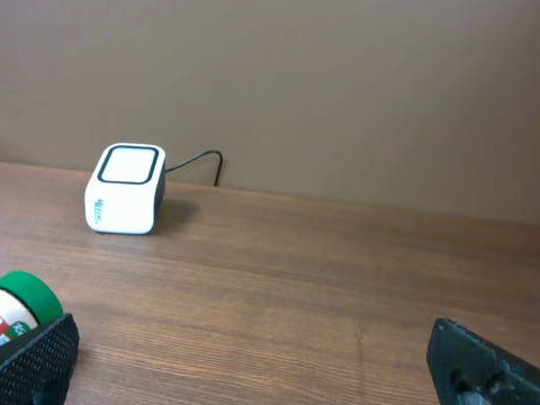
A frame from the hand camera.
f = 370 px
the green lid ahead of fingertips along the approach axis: 16.1 cm.
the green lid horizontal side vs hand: Left.
